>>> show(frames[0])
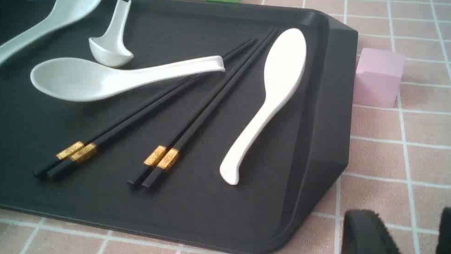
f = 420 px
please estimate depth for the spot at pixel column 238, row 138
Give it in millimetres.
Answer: Around 312 millimetres.
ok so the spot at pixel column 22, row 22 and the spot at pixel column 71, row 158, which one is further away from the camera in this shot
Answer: The spot at pixel column 22, row 22.
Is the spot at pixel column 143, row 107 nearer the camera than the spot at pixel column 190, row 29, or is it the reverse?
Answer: The spot at pixel column 143, row 107.
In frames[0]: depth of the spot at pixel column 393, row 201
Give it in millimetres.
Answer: Around 290 millimetres.
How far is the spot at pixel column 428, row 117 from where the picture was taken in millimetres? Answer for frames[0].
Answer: Around 352 millimetres.
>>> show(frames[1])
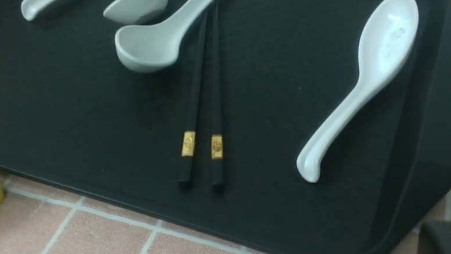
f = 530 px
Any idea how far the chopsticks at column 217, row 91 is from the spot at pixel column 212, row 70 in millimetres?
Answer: Around 23 millimetres.
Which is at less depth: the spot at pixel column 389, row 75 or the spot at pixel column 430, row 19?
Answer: The spot at pixel column 389, row 75.
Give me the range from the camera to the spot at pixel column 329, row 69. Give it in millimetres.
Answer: Around 377 millimetres.
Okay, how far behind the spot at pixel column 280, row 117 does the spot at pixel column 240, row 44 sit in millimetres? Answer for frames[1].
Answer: Around 59 millimetres.
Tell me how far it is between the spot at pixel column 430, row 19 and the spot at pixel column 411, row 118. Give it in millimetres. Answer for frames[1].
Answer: Around 124 millimetres.
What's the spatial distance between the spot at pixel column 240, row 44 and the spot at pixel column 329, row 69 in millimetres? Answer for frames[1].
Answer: Around 70 millimetres.
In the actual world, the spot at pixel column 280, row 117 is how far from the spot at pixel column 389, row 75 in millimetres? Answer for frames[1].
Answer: Around 76 millimetres.
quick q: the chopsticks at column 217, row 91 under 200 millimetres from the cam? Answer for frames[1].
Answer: No.
